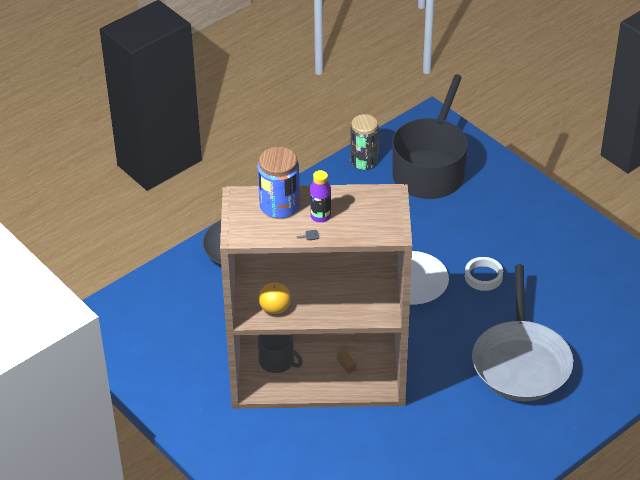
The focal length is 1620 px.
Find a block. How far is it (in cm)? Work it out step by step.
Pixel: (346, 361)
Edge pixels: (339, 351), (353, 371)
Apparent size = √((353 − 339)² + (371 − 351)²) = 24 px
Actual size ≈ 6.1 cm
Depth = focal length × actual size ÷ apparent size = 1620 × 6.1 ÷ 24 = 411.8 cm
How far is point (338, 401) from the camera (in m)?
3.802
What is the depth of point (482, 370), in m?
3.880
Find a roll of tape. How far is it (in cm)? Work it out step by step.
Pixel: (486, 263)
Edge pixels: (465, 274), (502, 274)
Apparent size = 502 − 465 = 37 px
Actual size ≈ 9.8 cm
Depth = focal length × actual size ÷ apparent size = 1620 × 9.8 ÷ 37 = 429.1 cm
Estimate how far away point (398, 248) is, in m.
3.441
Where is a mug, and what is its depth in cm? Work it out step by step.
Pixel: (277, 353)
Edge pixels: (258, 354), (296, 352)
Apparent size = √((296 − 258)² + (354 − 352)²) = 38 px
Actual size ≈ 9.2 cm
Depth = focal length × actual size ÷ apparent size = 1620 × 9.2 ÷ 38 = 392.2 cm
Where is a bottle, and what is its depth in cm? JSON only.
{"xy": [320, 197], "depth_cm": 343.6}
